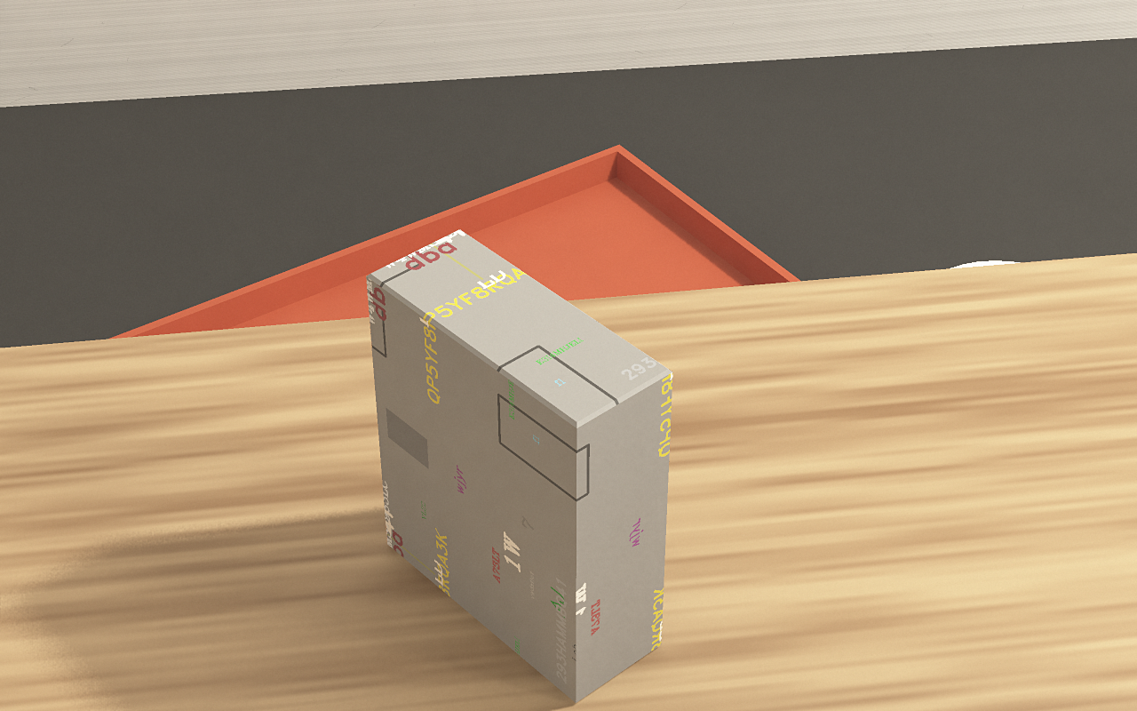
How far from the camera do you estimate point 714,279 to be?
1.011 metres

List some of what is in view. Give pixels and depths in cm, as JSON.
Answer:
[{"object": "box", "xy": [522, 459], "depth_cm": 43.8}]

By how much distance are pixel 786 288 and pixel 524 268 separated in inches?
16.88

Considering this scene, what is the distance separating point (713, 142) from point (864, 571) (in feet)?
2.100

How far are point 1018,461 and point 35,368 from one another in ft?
0.922

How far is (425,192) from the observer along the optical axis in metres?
1.080

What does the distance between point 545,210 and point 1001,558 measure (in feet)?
1.908

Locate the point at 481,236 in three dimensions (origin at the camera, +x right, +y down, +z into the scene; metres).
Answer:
(-0.046, -0.063, 1.041)

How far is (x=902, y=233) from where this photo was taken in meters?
1.049

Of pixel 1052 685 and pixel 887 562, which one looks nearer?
pixel 1052 685

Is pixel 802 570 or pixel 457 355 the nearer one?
pixel 457 355

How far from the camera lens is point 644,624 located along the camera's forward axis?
47.3cm

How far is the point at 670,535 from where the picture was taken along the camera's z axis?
515 millimetres

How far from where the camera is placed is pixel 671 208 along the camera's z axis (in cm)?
105.0

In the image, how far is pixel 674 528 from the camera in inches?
20.35

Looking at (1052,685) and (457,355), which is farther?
(1052,685)

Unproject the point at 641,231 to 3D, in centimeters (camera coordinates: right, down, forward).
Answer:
(3.9, -6.6, 104.5)

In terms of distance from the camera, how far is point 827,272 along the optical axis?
102.1 cm
